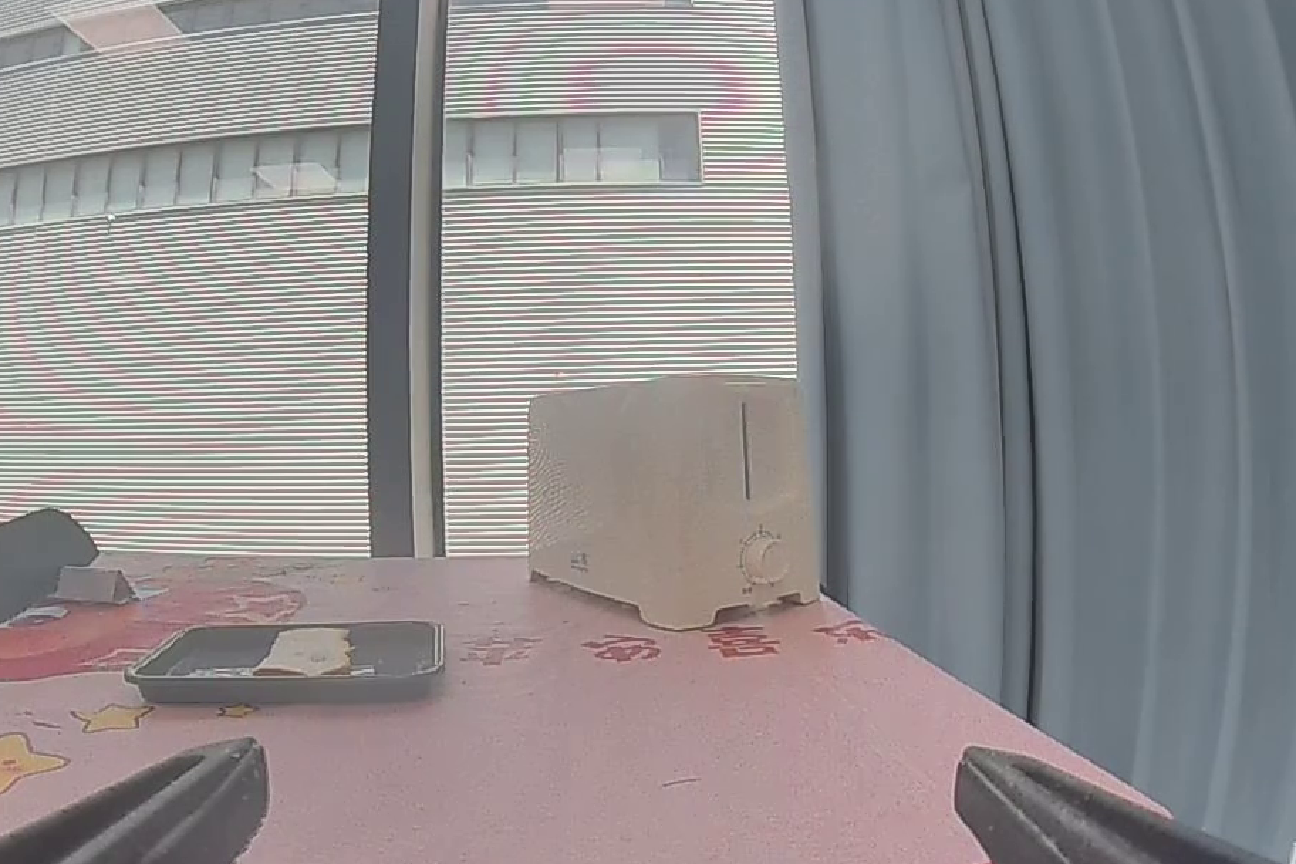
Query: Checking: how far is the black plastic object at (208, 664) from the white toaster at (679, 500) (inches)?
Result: 11.6 in
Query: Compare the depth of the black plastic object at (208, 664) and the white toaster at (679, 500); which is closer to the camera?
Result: the black plastic object
